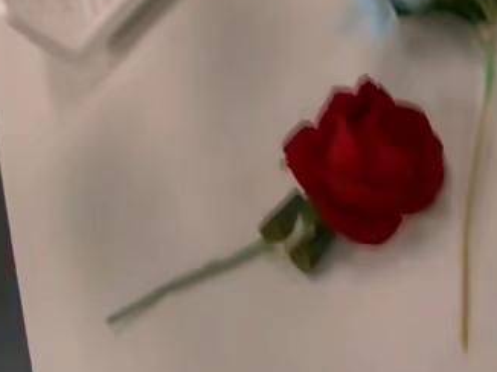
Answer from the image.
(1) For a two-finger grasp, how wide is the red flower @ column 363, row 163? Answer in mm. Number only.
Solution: 86
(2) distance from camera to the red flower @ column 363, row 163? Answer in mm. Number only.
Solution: 339
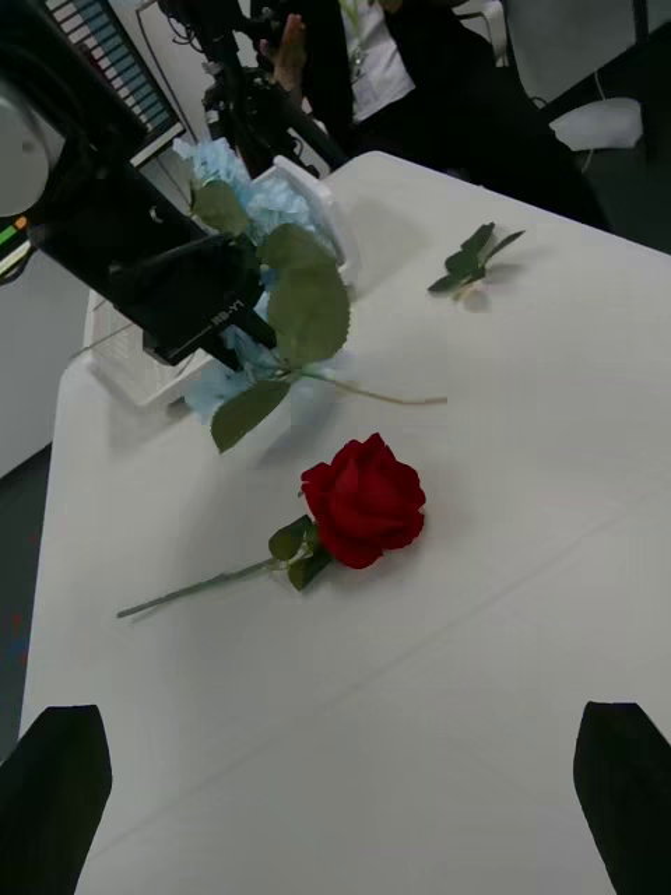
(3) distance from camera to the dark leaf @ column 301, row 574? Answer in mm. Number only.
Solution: 441
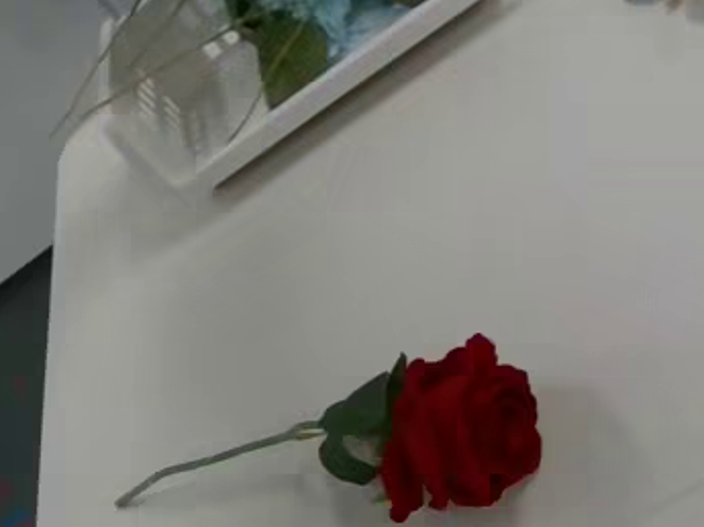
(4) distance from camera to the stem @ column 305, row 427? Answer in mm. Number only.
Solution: 480
